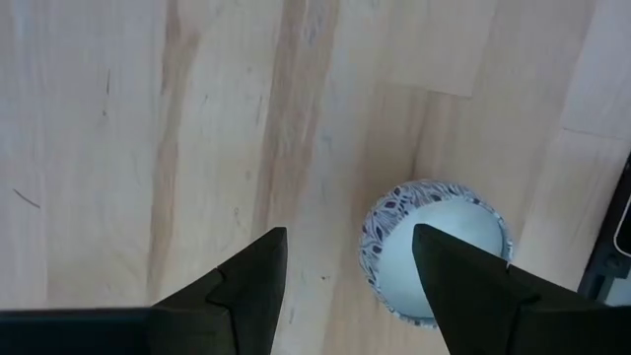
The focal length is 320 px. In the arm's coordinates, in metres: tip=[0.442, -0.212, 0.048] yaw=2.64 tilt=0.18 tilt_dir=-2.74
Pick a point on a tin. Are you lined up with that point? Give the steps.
Tin: pixel (442, 258)
Where the gripper would land: (327, 199)
Gap right in the image: about 0.020 m
Gap up in the image: about 0.003 m
Image right, in the arm's axes = (cos(yaw), sin(yaw)) = (cos(2.64), sin(2.64)) = (-0.877, 0.481)
Image up, in the arm's axes = (-sin(yaw), cos(yaw)) = (-0.481, -0.877)
Move = gap right * image right + gap up * image up = 0.020 * (-0.877, 0.481) + 0.003 * (-0.481, -0.877) = (-0.019, 0.007) m
Target = tip + move = (0.442, -0.212) + (-0.019, 0.007) = (0.423, -0.205) m
Length of the move = sqrt((-0.019)^2 + 0.007^2) = 0.02025 m
Lined up (within 0.02 m)? 0.02025 >= 0.02, so no
